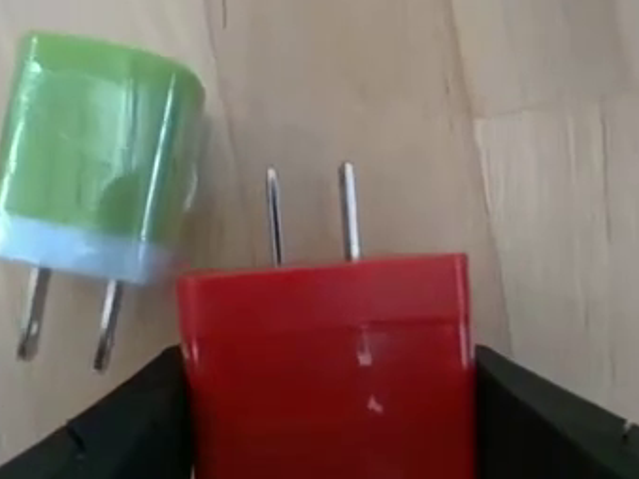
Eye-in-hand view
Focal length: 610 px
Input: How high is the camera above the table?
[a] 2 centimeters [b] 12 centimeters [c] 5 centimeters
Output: b
